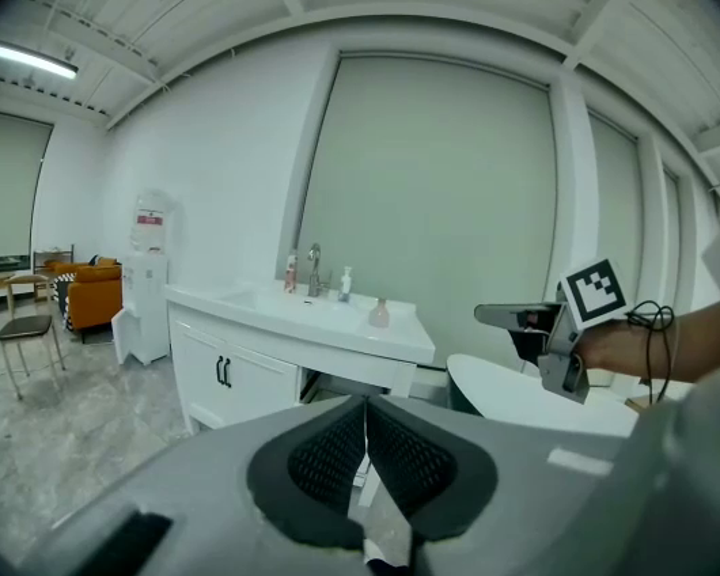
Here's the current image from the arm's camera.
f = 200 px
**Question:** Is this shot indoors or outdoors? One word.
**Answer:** Indoors

**Question:** The counter at (337, 337) to the pink bottle at (379, 313), how far? In inches, please. Return JSON.
**Answer:** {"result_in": 8.7}

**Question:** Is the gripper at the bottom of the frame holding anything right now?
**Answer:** No, its black fingertips look closed together with nothing gripped between them.

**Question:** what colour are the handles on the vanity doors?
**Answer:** The handles are black.

**Question:** distance camera the pink bottle at (379, 313)
In inches, please. Return JSON.
**Answer:** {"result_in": 28.4}

